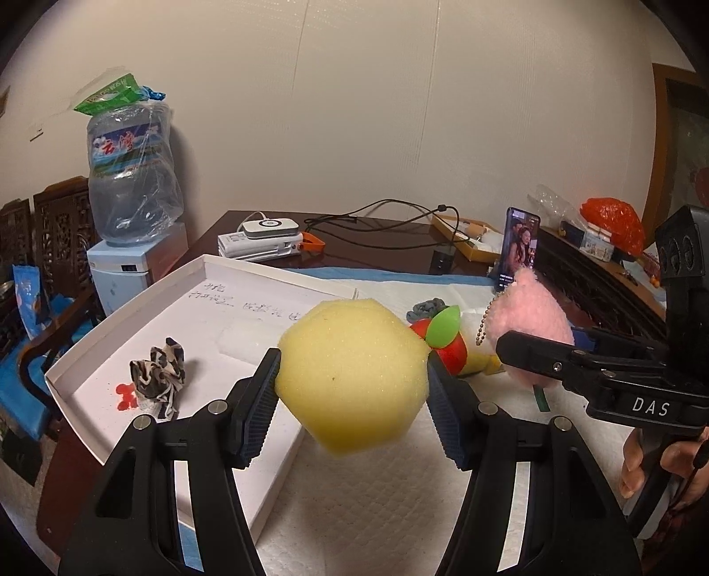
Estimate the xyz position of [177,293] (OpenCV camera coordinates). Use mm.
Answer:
(-244, 6, 329)

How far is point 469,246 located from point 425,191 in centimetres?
26.9

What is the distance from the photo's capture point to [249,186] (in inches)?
29.19

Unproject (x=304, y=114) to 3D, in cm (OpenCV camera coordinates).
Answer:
(-13.3, -49.3, 65.0)

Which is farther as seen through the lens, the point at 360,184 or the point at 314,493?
the point at 360,184

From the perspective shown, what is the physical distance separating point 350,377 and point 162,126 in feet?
2.552

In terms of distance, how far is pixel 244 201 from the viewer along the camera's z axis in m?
0.763

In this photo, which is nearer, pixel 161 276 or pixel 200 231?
pixel 161 276

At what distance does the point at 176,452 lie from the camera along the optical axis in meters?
0.060

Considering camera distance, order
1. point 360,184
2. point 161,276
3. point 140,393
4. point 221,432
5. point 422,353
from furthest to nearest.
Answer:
point 360,184
point 161,276
point 140,393
point 422,353
point 221,432

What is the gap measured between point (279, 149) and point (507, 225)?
24.70 inches

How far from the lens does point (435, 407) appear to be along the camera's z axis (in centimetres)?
9.2

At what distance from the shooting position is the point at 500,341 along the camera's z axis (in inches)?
5.23

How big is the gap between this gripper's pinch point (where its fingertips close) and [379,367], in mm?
34

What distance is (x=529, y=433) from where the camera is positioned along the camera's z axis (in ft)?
0.208

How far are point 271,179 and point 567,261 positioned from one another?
0.998m

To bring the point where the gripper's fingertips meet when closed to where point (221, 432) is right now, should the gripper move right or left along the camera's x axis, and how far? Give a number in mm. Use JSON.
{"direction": "left", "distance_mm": 38}

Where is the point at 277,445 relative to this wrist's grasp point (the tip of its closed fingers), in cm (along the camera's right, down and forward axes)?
(-5.9, 9.0, 5.7)

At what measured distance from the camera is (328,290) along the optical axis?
0.350m

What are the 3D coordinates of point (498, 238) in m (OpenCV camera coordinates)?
(0.407, -0.141, 0.668)

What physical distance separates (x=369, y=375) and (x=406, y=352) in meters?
0.018

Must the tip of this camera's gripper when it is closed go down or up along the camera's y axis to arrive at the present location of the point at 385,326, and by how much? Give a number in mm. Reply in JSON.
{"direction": "up", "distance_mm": 19}

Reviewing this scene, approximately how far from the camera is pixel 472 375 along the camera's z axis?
11.04 inches

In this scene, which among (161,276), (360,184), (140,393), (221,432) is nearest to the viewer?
(221,432)

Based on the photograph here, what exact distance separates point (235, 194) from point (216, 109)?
11.14 inches

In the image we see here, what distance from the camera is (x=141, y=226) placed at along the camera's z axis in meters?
0.542

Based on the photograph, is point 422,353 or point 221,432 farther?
point 422,353
